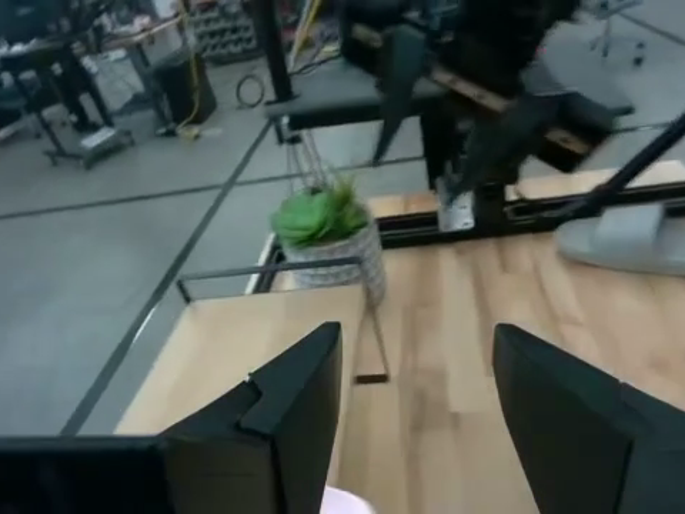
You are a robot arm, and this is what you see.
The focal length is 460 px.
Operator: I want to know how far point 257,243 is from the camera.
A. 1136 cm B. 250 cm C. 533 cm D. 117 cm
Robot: B
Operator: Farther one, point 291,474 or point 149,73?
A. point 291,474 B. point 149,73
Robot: B
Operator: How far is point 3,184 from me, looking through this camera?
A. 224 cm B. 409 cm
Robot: B
